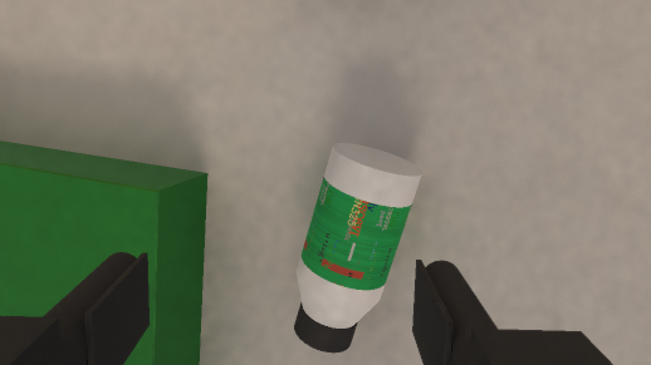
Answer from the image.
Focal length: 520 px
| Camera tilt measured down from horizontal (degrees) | 69 |
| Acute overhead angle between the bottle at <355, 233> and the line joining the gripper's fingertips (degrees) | 75 |
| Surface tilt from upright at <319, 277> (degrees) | 74 |
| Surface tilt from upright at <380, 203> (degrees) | 62 |
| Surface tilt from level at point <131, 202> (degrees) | 0 |
